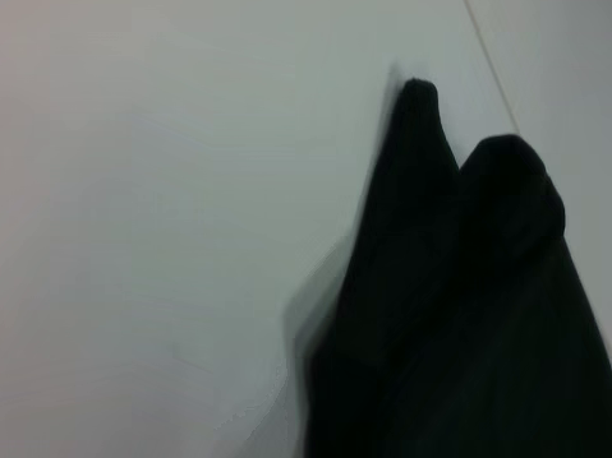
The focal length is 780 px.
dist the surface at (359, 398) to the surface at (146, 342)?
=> 7.8 cm
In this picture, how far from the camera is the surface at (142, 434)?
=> 15.0 cm
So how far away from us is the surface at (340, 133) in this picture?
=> 24.2 cm
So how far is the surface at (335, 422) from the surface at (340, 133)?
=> 8.9 cm
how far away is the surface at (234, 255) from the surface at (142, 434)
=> 5.1 cm
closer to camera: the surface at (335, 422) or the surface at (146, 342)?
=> the surface at (146, 342)
